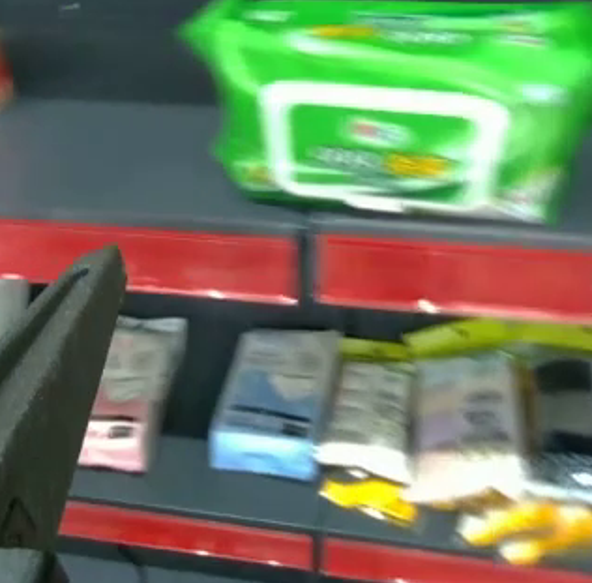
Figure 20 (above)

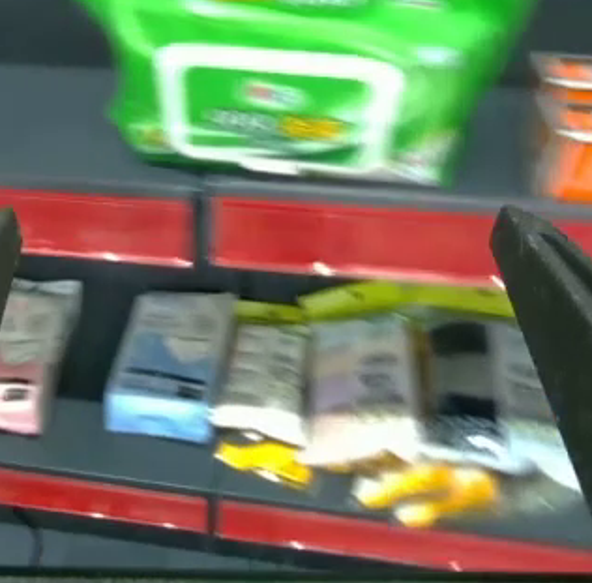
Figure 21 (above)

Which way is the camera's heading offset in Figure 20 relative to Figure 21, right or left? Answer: Left.
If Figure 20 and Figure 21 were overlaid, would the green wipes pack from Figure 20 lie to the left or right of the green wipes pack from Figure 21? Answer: Right.
